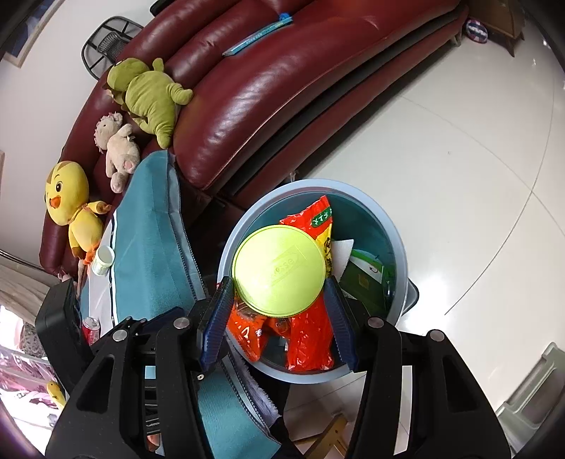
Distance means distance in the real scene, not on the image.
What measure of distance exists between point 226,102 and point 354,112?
40.0 centimetres

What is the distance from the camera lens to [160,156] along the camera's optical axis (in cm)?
48.3

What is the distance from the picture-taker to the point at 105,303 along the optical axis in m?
0.40

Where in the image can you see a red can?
(91, 327)

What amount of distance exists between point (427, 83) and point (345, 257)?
943 mm

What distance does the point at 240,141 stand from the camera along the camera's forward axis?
0.50 metres

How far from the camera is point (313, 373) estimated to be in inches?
7.04

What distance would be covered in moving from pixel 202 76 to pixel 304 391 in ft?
4.20

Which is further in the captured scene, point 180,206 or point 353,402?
point 353,402

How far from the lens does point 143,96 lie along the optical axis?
57.9 cm

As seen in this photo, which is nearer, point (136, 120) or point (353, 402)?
point (353, 402)

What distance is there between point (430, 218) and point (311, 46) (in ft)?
1.93

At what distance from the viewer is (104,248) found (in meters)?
0.41

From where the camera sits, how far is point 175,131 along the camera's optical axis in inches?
24.72

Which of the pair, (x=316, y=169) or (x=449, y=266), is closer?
(x=449, y=266)

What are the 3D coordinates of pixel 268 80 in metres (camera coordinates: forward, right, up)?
(0.454, -0.028, 0.370)

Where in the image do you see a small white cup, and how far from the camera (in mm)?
(103, 260), 396 mm

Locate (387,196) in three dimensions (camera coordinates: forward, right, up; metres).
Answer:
(0.622, 0.338, 0.100)

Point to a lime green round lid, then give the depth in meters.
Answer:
(279, 270), 0.124 meters

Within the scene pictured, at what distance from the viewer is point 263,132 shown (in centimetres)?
51.4
